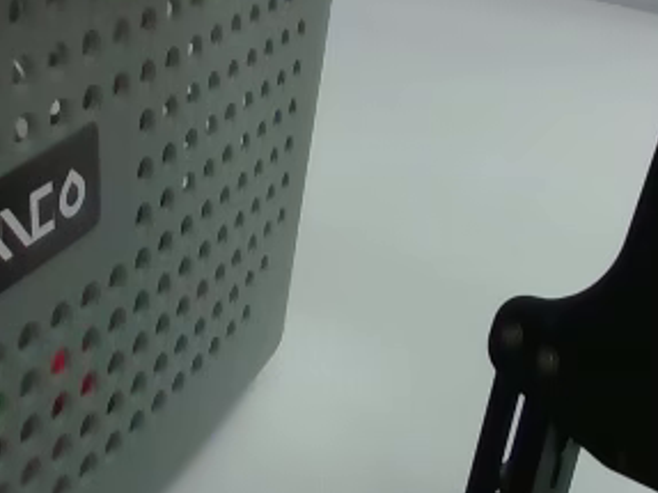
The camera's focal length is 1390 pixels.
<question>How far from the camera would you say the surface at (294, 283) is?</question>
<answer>Somewhere near 46.4 cm.</answer>
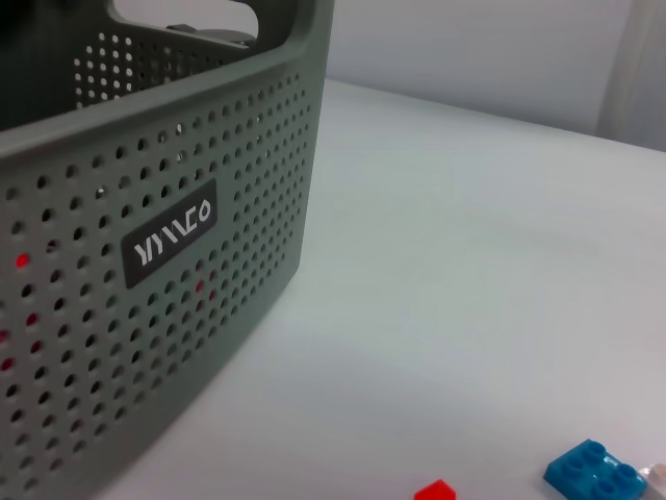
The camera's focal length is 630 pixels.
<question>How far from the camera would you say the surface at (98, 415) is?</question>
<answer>Somewhere near 23.1 cm.</answer>
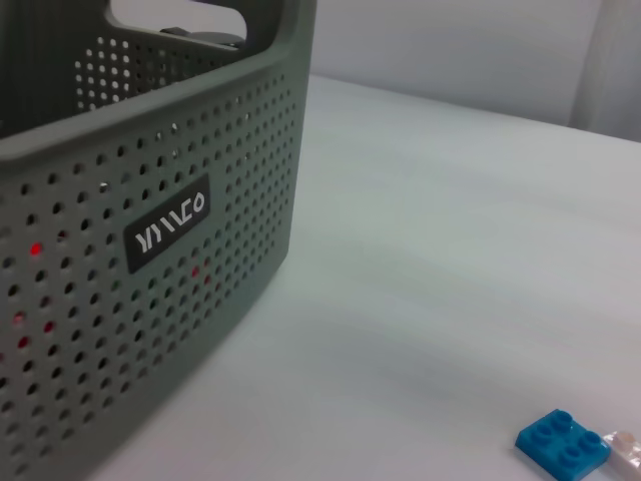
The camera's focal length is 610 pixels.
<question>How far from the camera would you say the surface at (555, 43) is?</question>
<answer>Somewhere near 74.5 cm.</answer>
